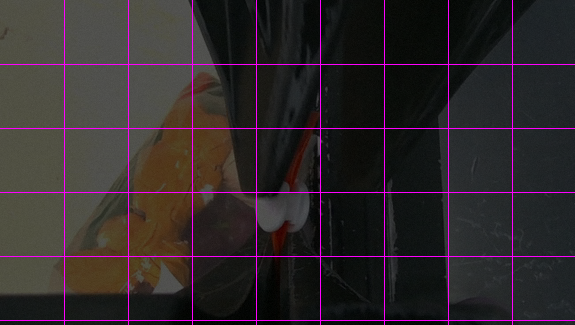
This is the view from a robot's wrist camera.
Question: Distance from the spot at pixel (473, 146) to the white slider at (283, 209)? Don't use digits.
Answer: Twenty-nine centimetres.

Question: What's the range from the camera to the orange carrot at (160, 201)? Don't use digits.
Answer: Nineteen centimetres.

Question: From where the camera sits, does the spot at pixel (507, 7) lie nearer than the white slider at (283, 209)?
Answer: Yes.

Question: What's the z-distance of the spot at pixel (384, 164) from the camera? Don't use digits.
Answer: Ten centimetres.

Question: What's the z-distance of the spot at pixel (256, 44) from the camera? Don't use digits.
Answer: Eight centimetres.

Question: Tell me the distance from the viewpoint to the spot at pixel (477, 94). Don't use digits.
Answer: Thirty-five centimetres.

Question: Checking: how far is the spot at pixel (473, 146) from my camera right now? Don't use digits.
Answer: Thirty-four centimetres.

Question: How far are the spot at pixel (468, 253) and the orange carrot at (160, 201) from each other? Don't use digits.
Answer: Twenty-seven centimetres.

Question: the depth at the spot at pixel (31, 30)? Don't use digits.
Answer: Thirty-four centimetres.

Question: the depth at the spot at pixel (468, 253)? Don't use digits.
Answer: Thirty-three centimetres.

